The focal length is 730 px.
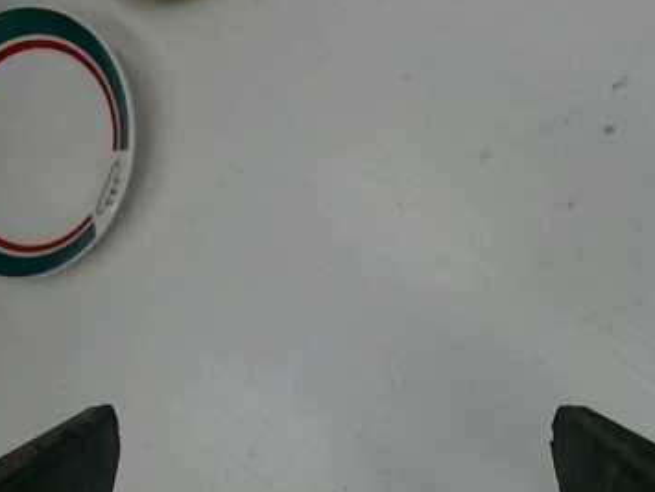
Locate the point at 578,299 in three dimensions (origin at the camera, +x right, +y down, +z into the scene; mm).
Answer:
(137, 29, 392)

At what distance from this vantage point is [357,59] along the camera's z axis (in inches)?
18.80

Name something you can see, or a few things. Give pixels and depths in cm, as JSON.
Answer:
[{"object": "green-rimmed plate", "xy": [28, 140], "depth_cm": 57.3}]

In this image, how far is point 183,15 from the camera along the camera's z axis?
0.541m

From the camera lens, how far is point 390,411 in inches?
16.43

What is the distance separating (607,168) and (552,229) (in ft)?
0.146

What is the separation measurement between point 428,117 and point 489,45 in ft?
0.181

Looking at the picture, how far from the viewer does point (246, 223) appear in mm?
482

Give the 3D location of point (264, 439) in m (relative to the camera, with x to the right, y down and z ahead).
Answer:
(-0.039, 0.121, 0.444)

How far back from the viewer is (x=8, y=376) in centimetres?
53.3

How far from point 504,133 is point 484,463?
0.190 metres

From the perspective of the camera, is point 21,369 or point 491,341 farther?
point 21,369

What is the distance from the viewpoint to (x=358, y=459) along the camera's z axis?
1.371 feet

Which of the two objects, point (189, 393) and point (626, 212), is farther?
point (189, 393)

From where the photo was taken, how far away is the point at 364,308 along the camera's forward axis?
1.436 feet

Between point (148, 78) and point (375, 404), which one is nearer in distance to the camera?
point (375, 404)

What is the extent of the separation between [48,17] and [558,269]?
16.25 inches

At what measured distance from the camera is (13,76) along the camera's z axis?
0.586 m
